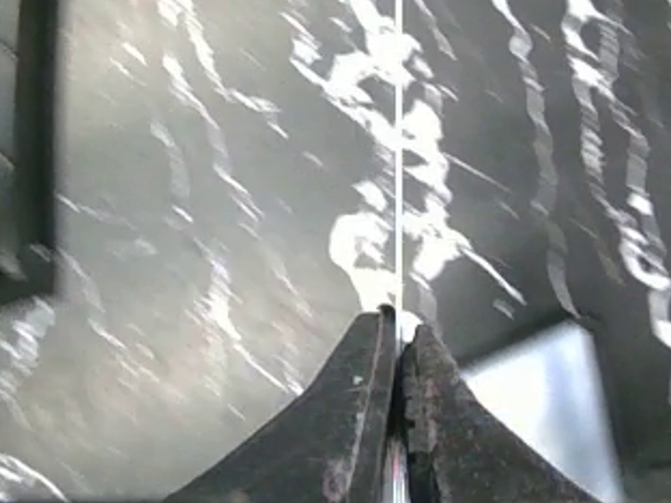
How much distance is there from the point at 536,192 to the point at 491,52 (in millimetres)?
65

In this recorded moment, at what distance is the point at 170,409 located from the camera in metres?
0.351

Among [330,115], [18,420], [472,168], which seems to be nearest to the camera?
[18,420]

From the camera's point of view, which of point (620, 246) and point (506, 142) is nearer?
point (506, 142)

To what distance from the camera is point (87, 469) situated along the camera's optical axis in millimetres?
340

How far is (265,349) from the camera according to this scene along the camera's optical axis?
0.362 metres

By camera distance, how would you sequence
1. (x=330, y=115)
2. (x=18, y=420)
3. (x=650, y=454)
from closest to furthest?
(x=18, y=420)
(x=330, y=115)
(x=650, y=454)

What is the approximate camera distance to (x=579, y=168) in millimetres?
412

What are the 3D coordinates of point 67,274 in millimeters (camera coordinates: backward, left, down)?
(-331, 92, 7)

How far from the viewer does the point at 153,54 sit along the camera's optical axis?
33.4 cm

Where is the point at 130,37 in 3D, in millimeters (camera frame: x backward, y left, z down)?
(-330, 71, -75)

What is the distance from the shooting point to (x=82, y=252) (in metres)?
0.332

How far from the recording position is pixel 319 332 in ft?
1.215

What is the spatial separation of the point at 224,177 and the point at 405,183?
75 mm

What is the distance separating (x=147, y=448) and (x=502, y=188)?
0.585 ft

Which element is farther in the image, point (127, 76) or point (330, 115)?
point (330, 115)

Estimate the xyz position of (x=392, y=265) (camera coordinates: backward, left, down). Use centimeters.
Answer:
(-38.0, -2.4, 0.5)

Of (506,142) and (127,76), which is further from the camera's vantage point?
(506,142)

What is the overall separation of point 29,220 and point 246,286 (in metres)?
0.095

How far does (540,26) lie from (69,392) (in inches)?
9.52

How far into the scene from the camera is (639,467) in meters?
0.445

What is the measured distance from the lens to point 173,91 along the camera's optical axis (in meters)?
0.338

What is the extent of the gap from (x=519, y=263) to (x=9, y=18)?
0.231 meters
